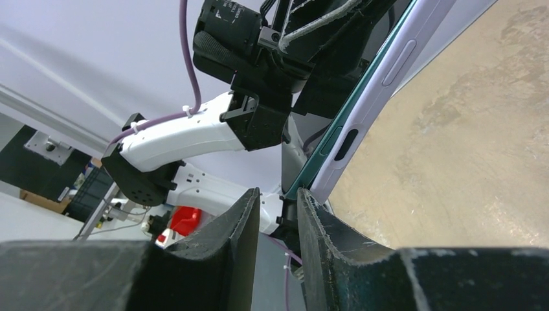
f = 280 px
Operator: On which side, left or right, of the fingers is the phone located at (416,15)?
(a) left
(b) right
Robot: b
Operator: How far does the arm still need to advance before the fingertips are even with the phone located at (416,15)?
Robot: 0.011 m
